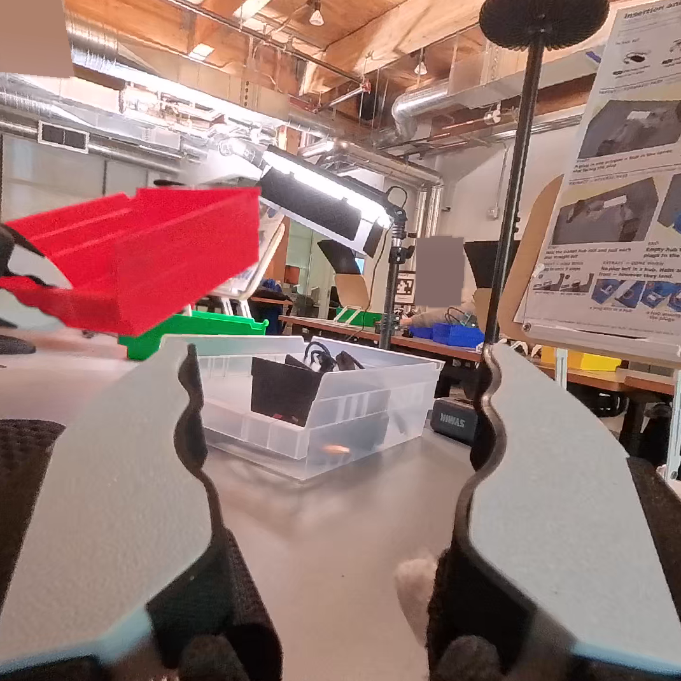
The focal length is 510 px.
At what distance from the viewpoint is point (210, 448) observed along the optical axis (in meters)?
0.506

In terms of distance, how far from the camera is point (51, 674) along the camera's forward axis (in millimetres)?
55

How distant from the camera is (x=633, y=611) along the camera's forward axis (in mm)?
62

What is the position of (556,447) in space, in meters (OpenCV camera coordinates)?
(0.038, 0.020, 0.090)

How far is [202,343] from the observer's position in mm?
595

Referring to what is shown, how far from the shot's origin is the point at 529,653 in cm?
6.3

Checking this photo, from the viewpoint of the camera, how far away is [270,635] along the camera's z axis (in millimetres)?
228

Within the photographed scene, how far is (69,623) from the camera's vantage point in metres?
0.060

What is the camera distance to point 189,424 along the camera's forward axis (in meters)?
0.096

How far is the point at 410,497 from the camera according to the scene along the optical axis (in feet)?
1.470

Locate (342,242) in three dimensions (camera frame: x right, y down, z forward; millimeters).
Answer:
(3, -187, 1046)
